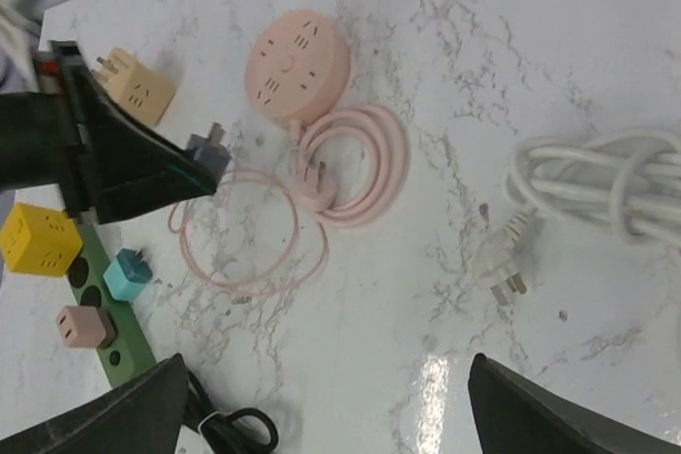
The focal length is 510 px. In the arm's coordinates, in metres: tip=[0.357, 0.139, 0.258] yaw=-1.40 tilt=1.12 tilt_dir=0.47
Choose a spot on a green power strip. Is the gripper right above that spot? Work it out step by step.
Green power strip: pixel (127, 356)
Where the gripper would land: (511, 379)
Offset right in the picture ≈ -0.381 m
Offset up in the picture ≈ 0.028 m
Picture right, in the arm's axes = (cos(yaw), sin(yaw)) = (cos(-1.40), sin(-1.40)) = (0.170, -0.985)
Picture up, in the arm's axes = (-sin(yaw), cos(yaw)) = (0.985, 0.170)
Move = offset right × picture right + offset up × picture up = -0.381 × (0.170, -0.985) + 0.028 × (0.985, 0.170) = (-0.037, 0.380) m
Goal = tip + move = (0.357, 0.139) + (-0.037, 0.380) = (0.320, 0.519) m
Length of the move = √((-0.037)² + 0.380²) = 0.382 m
Lined up (within 0.02 m)? 0.382 ≥ 0.02, so no
